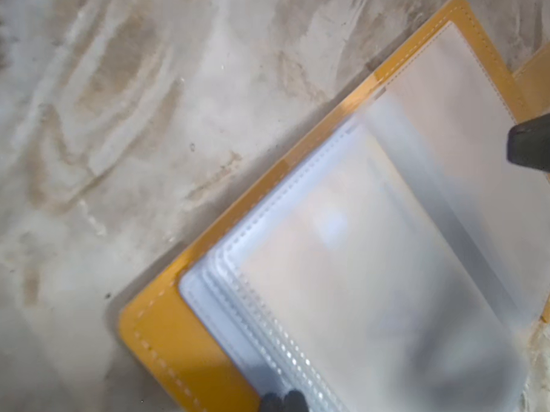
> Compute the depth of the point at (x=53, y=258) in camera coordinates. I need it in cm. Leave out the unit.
9.0
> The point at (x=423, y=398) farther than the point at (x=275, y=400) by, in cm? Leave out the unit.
2.1
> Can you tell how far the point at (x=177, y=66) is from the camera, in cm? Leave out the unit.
10.8
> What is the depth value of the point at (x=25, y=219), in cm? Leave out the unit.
8.9
